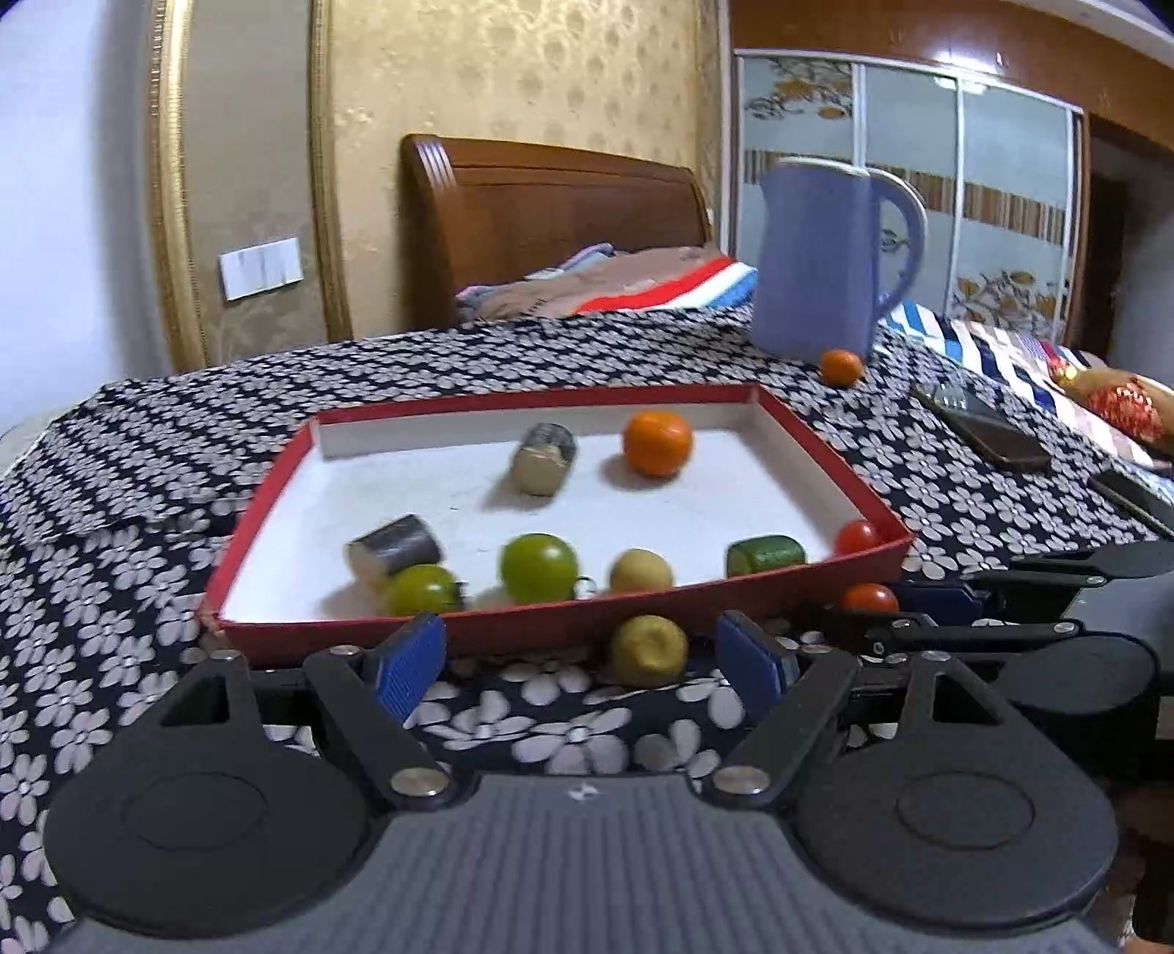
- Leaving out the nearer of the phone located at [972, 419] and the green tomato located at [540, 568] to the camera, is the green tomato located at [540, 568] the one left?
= no
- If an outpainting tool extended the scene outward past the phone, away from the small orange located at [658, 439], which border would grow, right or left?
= right
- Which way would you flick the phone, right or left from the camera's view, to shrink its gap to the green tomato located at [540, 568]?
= left
